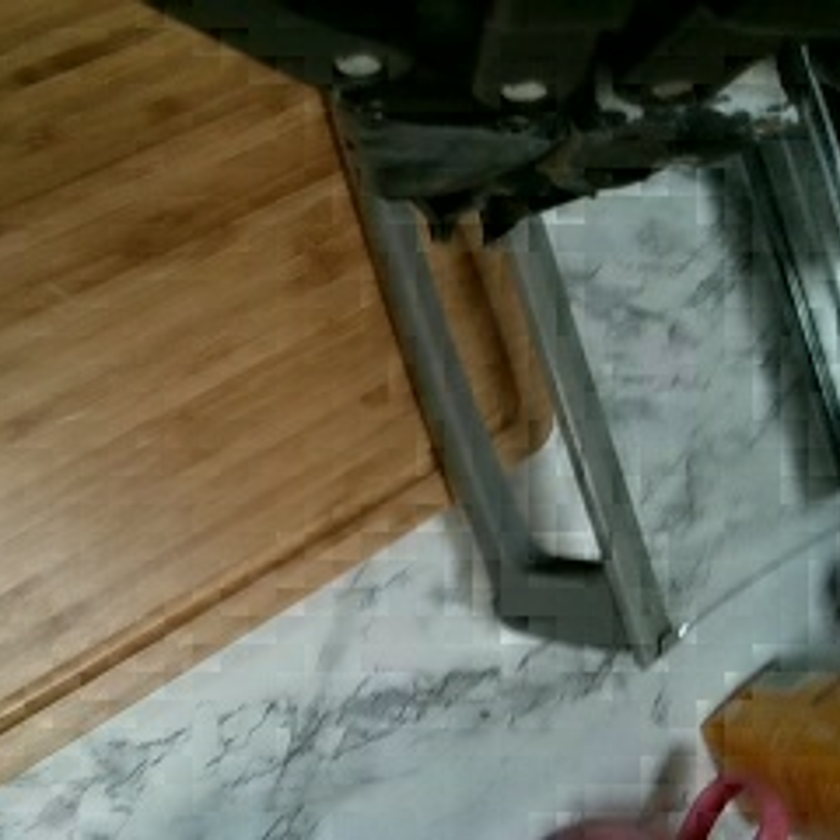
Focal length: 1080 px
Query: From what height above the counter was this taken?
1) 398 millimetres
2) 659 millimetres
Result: 1) 398 millimetres
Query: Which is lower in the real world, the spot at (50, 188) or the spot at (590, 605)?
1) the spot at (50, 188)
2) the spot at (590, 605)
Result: 1) the spot at (50, 188)
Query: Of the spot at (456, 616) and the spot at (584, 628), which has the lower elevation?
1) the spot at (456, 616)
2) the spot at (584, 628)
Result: 1) the spot at (456, 616)
